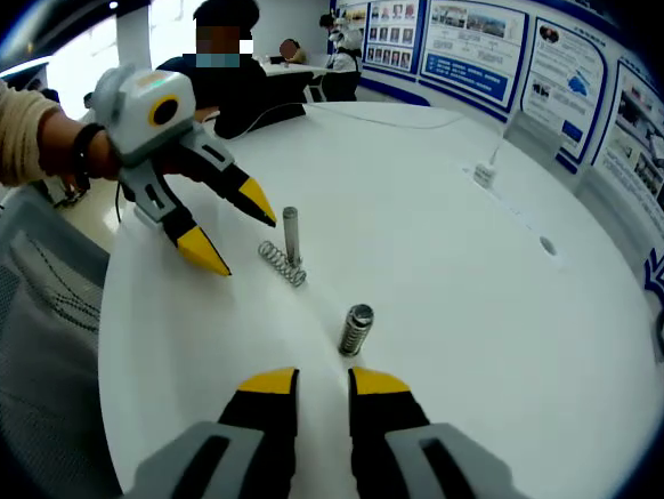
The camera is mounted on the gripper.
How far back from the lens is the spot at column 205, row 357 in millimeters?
148 millimetres

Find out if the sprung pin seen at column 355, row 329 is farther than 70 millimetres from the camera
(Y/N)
Y

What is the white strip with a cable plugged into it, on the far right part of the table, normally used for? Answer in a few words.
Supplying power to plugged-in devices

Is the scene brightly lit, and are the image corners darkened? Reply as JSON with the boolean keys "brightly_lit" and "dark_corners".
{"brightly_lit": true, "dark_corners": true}

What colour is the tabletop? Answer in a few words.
White

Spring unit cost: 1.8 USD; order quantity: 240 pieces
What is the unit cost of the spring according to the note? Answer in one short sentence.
The spring's unit cost is 1.8 USD.

